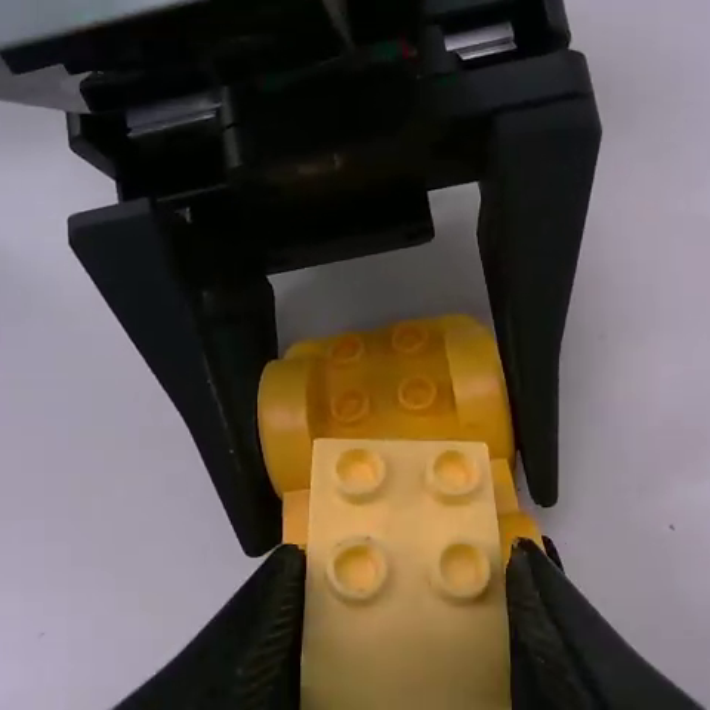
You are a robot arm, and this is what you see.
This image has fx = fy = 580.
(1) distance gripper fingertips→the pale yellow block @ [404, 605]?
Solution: 8 millimeters
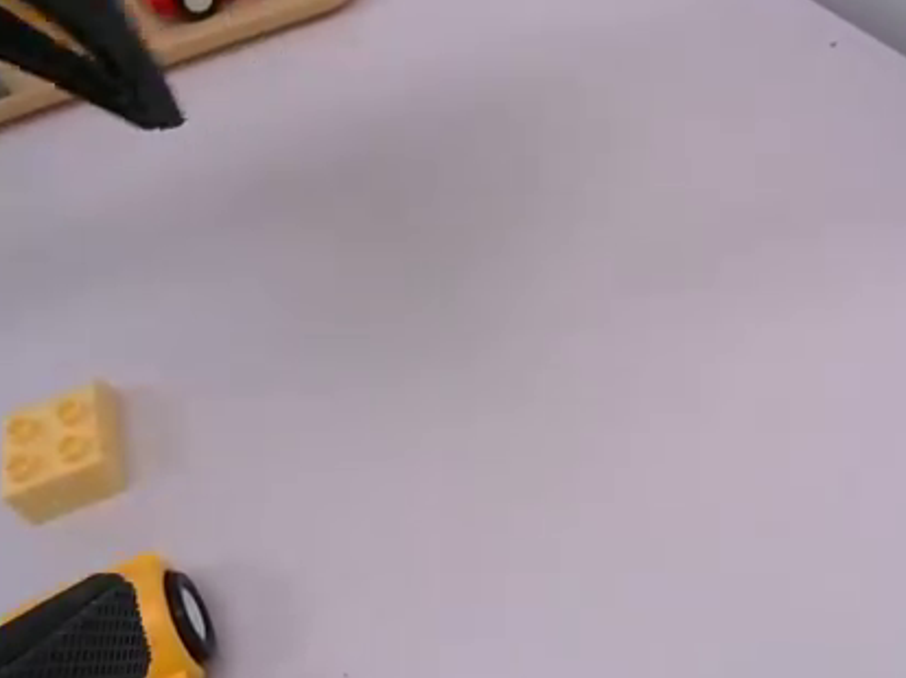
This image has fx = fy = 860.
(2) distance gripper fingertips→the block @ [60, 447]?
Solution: 247 millimeters
